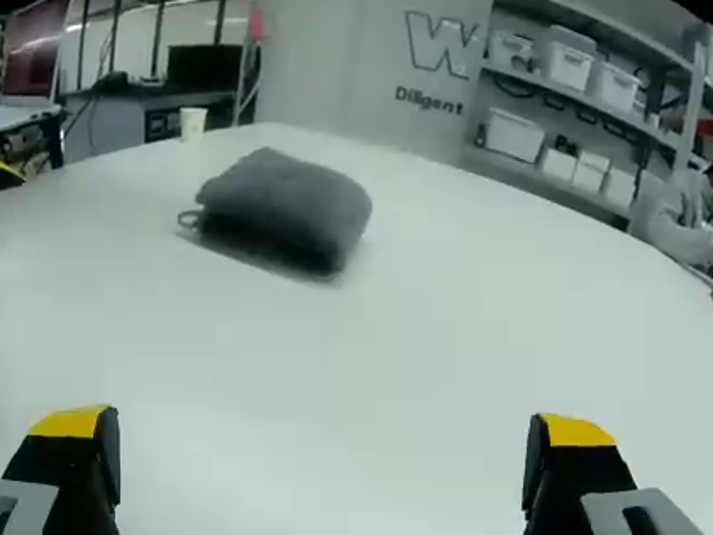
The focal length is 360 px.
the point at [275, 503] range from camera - 16.5 centimeters
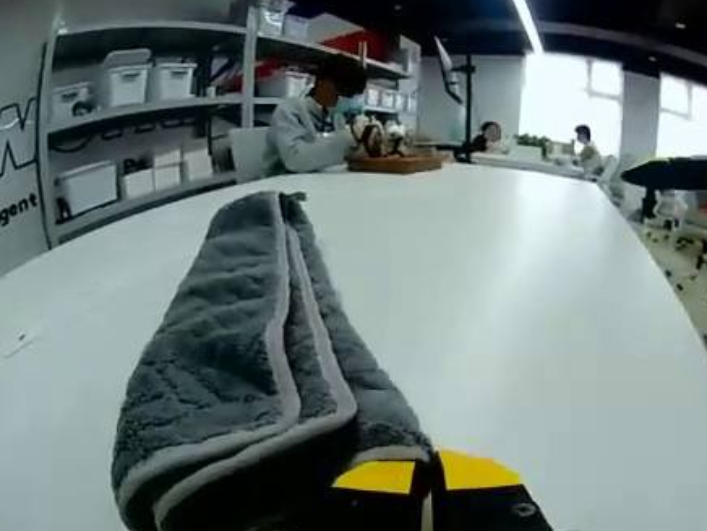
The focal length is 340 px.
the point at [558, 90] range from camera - 455.9 centimeters
